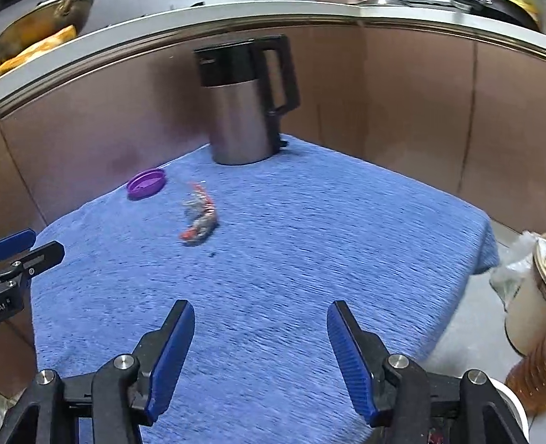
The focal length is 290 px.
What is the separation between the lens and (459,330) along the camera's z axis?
651mm

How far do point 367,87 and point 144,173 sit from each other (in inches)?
36.16

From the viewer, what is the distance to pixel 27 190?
418 mm

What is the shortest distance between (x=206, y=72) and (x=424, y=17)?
2.584 feet

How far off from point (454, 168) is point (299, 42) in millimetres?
706

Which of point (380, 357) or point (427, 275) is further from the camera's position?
point (427, 275)

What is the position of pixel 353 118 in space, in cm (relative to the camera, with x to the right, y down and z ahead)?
(32.4, -41.5, 105.7)

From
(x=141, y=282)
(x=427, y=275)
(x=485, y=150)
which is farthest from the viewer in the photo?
(x=485, y=150)

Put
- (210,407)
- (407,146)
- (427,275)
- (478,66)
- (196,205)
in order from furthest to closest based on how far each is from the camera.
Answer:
(407,146), (478,66), (196,205), (427,275), (210,407)

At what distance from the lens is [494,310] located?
26.08 inches

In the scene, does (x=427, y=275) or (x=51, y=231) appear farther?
(x=51, y=231)

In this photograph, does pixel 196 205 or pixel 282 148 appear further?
pixel 282 148

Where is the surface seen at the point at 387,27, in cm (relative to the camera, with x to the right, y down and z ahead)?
(42.3, -71.5, 80.5)

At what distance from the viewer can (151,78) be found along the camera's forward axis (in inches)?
20.46

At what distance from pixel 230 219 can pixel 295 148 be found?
250mm

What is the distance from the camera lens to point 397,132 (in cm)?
103.2

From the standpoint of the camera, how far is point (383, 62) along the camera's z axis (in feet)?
2.975

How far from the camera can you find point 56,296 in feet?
1.029

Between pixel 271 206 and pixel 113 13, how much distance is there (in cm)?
105.7

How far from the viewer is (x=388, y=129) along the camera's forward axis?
105.6cm

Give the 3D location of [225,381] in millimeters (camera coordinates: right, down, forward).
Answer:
(-39, 135, 214)

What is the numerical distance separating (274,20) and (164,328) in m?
0.820

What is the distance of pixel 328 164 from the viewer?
504 millimetres
